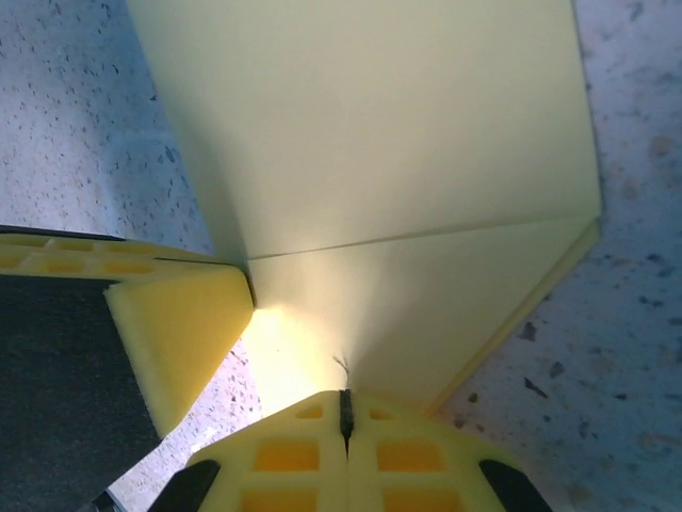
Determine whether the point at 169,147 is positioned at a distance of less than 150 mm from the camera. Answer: yes
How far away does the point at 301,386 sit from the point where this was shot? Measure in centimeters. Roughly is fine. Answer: 11 cm
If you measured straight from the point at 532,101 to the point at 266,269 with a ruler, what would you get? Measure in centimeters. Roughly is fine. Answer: 7 cm
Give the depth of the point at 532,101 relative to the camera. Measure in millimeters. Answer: 57 mm
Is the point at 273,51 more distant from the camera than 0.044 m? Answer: yes
